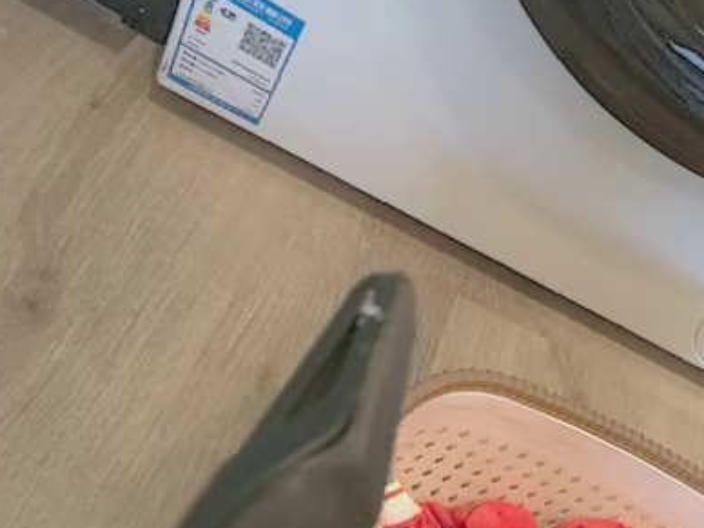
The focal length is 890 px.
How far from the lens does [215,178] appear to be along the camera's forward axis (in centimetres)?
68.0

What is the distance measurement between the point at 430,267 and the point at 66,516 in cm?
29.2

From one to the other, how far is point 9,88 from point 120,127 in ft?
0.23

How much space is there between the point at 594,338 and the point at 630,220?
0.15 meters

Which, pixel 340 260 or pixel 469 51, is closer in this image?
pixel 469 51

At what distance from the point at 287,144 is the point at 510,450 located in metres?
0.28

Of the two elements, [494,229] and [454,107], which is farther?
[494,229]

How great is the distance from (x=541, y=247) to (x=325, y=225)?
0.524 feet

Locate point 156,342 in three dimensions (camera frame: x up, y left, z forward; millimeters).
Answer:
(-46, 113, 604)

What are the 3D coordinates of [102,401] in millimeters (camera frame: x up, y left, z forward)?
(-77, 136, 575)

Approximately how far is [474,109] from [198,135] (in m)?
0.22

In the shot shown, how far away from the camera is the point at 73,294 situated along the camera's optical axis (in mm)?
603

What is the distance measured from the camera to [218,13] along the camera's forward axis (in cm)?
59.8

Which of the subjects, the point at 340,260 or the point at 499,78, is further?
the point at 340,260

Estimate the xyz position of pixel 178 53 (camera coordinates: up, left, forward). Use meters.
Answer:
(0.142, 0.112, 0.638)

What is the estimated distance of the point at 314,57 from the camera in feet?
1.95

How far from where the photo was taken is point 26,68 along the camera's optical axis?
2.227ft

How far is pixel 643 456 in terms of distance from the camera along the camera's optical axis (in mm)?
492

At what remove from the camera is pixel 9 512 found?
20.89 inches

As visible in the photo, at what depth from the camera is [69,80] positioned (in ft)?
2.25

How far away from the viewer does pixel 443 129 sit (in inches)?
23.80
